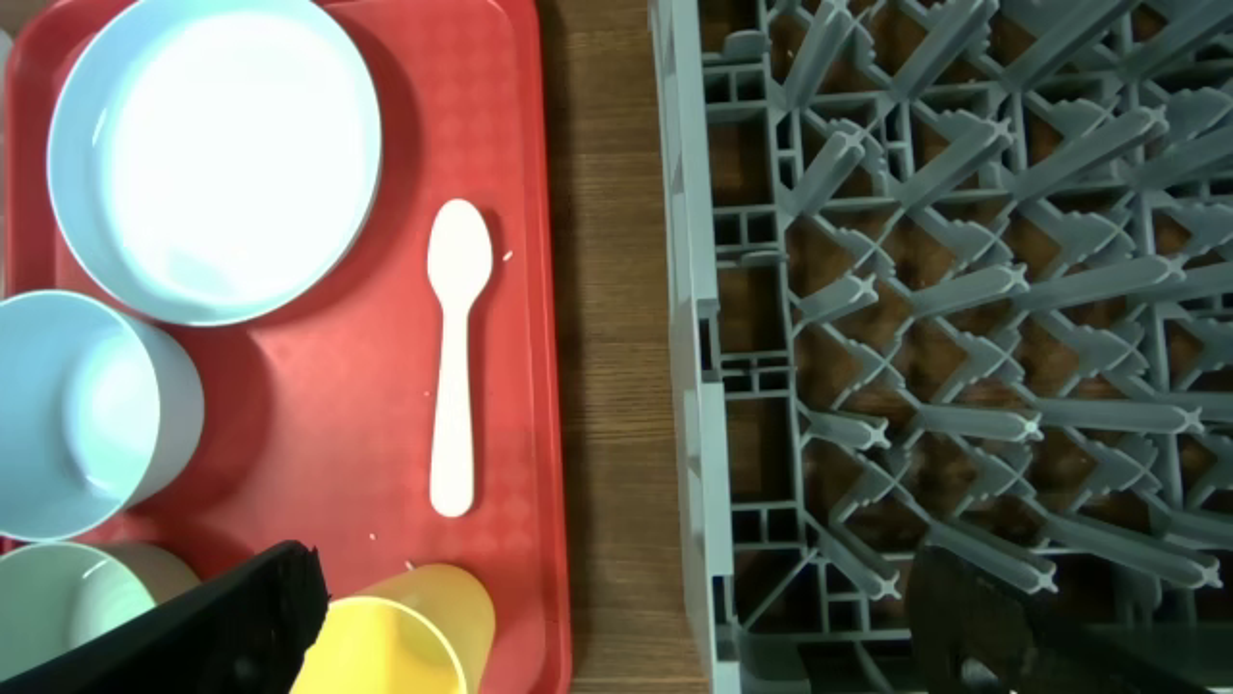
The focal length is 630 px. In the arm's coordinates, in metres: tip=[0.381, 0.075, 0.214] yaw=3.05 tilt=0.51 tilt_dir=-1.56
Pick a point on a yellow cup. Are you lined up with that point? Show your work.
Yellow cup: pixel (405, 642)
Where the gripper would land: (637, 448)
Error right in the image ≈ -0.116 m
Error up in the image ≈ -0.097 m
Image right, in the arm's axes = (cos(yaw), sin(yaw)) = (cos(3.05), sin(3.05)) = (-0.996, 0.091)
Image up, in the arm's axes = (-sin(yaw), cos(yaw)) = (-0.091, -0.996)
Move = error right * image right + error up * image up = -0.116 * (-0.996, 0.091) + (-0.097) * (-0.091, -0.996) = (0.124, 0.086) m
Goal = tip + move = (0.381, 0.075) + (0.124, 0.086) = (0.505, 0.161) m
Length of the move = sqrt(0.124^2 + 0.086^2) = 0.151 m
Lined up (within 0.02 m)? 0.151 >= 0.02, so no
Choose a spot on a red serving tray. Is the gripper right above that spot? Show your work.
Red serving tray: pixel (305, 473)
Where the gripper would land: (637, 448)
Error right in the image ≈ -0.175 m
Error up in the image ≈ -0.015 m
Image right, in the arm's axes = (cos(yaw), sin(yaw)) = (cos(3.05), sin(3.05)) = (-0.996, 0.091)
Image up, in the arm's axes = (-sin(yaw), cos(yaw)) = (-0.091, -0.996)
Move = error right * image right + error up * image up = -0.175 * (-0.996, 0.091) + (-0.015) * (-0.091, -0.996) = (0.176, -0.001) m
Goal = tip + move = (0.381, 0.075) + (0.176, -0.001) = (0.557, 0.074) m
Length of the move = sqrt(0.176^2 + (-0.001)^2) = 0.176 m
Lined up (within 0.02 m)? 0.176 >= 0.02, so no
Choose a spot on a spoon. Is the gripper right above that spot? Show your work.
Spoon: pixel (459, 243)
Where the gripper would land: (637, 448)
Error right in the image ≈ -0.090 m
Error up in the image ≈ 0.103 m
Image right, in the arm's axes = (cos(yaw), sin(yaw)) = (cos(3.05), sin(3.05)) = (-0.996, 0.091)
Image up, in the arm's axes = (-sin(yaw), cos(yaw)) = (-0.091, -0.996)
Move = error right * image right + error up * image up = -0.090 * (-0.996, 0.091) + 0.103 * (-0.091, -0.996) = (0.080, -0.111) m
Goal = tip + move = (0.381, 0.075) + (0.080, -0.111) = (0.461, -0.036) m
Length of the move = sqrt(0.080^2 + (-0.111)^2) = 0.137 m
Lined up (within 0.02 m)? 0.137 >= 0.02, so no
